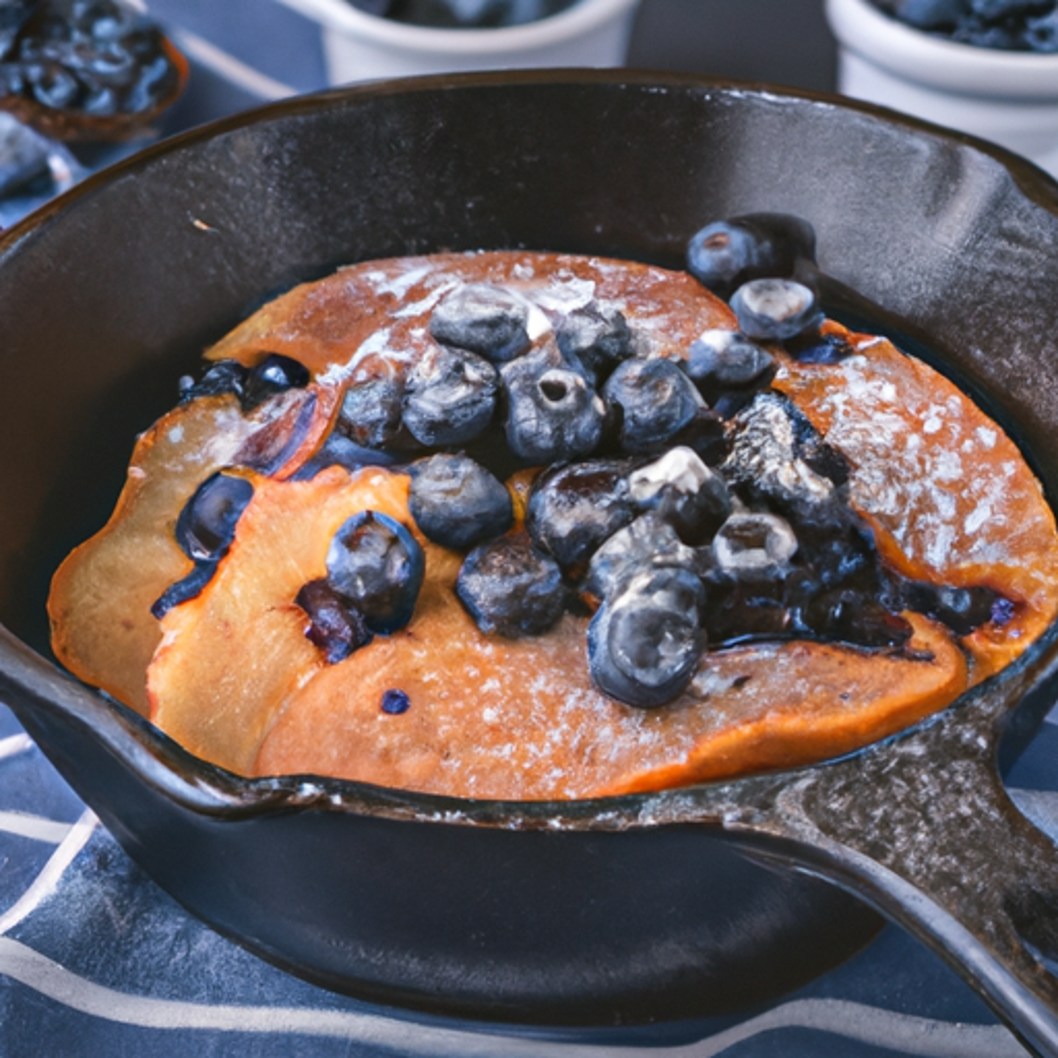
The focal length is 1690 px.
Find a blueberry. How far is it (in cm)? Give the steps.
Position in the image: (647, 639)
Endpoints: (620, 701), (678, 569)
Apparent size = sqrt((678 - 620)^2 + (701 - 569)^2) = 144 px
True size ≈ 1.9 cm
Depth = focal length * true size / apparent size = 1690 * 1.9 / 144 = 22.3 cm
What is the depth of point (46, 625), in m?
0.245
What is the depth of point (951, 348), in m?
0.293
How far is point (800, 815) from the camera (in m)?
0.200
